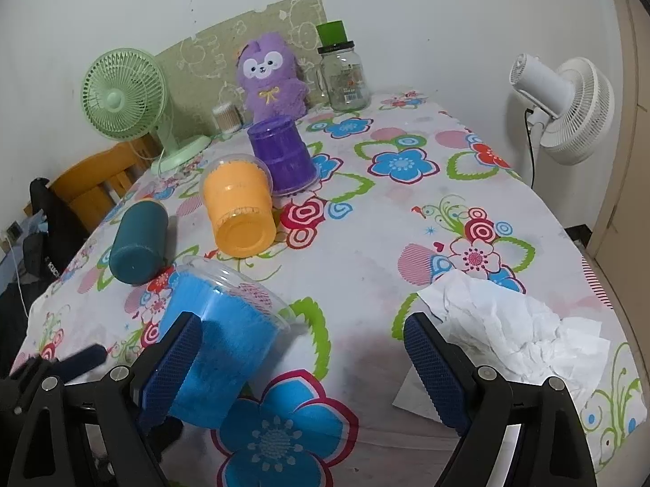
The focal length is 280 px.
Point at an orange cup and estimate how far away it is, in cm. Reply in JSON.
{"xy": [236, 183], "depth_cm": 23.4}
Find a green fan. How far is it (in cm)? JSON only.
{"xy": [126, 100], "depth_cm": 42.8}
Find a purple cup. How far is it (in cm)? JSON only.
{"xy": [276, 140], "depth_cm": 27.2}
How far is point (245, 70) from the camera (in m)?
0.517
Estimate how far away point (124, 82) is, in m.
0.406
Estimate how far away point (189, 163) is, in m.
0.558
